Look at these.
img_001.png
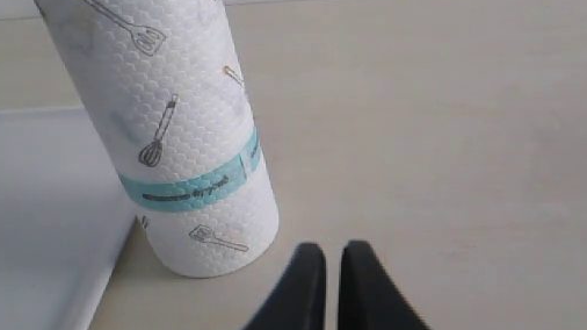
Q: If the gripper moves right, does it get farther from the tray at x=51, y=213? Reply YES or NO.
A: YES
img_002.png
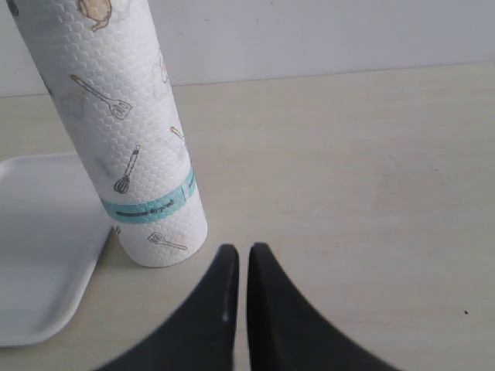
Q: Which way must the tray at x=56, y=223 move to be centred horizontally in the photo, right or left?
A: right
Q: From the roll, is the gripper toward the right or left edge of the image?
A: right
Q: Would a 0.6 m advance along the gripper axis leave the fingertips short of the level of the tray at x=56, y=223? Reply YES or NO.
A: NO
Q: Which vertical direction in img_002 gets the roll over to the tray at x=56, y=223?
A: down
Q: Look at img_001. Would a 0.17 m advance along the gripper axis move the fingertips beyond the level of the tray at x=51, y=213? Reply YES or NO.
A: NO
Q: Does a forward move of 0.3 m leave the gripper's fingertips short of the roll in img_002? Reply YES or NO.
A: NO
